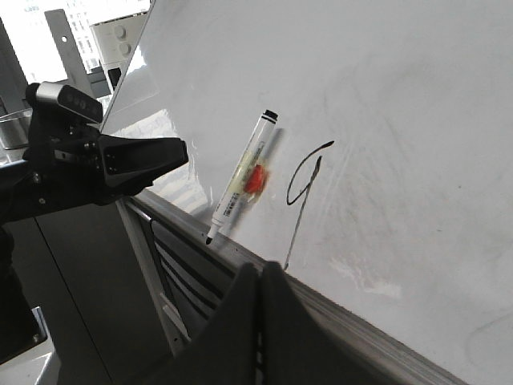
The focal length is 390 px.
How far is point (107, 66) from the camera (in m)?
1.323
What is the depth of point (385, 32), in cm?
31.2
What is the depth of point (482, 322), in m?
0.198
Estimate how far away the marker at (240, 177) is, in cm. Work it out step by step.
True size: about 13.6 cm
Edges: (209, 243), (272, 111)
Size in pixels = sqrt((272 - 209)^2 + (243 - 111)^2) = 146 px
Distance = focal length * true size / size in pixels = 390 * 13.6 / 146 = 36.3 cm
